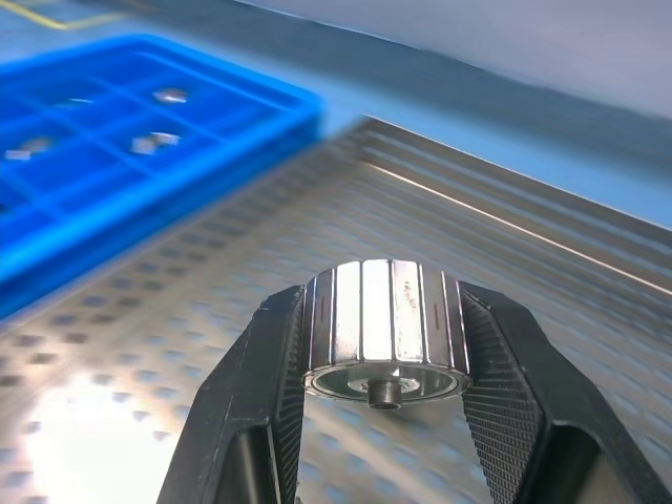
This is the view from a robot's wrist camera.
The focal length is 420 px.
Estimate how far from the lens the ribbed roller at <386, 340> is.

It's about 7.5 centimetres away.

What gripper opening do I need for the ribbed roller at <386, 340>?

Approximately 3.1 centimetres.

